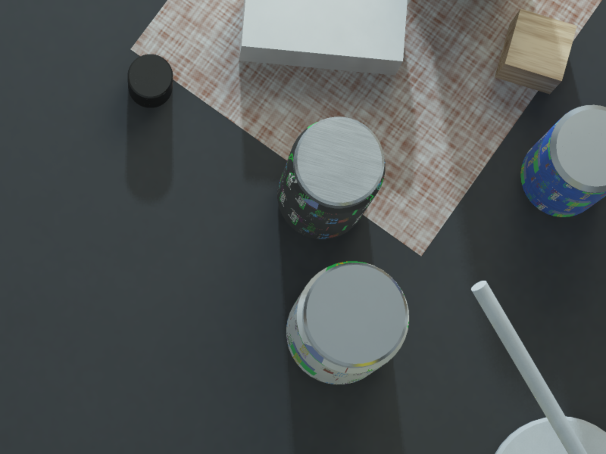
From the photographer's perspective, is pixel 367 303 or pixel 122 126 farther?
pixel 122 126

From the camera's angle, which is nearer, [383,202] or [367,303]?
[367,303]

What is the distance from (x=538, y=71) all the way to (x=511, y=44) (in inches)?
1.17

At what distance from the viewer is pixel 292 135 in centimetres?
152.6

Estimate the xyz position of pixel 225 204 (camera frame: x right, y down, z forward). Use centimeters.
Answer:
(-6.1, -1.8, 151.4)

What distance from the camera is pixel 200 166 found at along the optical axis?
1517 mm

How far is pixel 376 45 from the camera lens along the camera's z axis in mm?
1493

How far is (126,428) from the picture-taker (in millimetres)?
1481

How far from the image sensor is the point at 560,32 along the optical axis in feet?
4.947

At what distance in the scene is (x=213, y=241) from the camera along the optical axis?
1.509 meters

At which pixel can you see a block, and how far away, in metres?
(535, 51), 1.504 metres

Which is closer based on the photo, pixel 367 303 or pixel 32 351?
pixel 367 303

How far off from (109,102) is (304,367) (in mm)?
260

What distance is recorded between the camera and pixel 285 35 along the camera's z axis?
4.885ft

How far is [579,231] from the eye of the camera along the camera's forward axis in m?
1.533

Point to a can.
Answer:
(568, 164)

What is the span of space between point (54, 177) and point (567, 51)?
41.2cm

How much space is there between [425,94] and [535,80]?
0.290 feet

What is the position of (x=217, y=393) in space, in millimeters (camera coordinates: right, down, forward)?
(-66, 129, 1491)
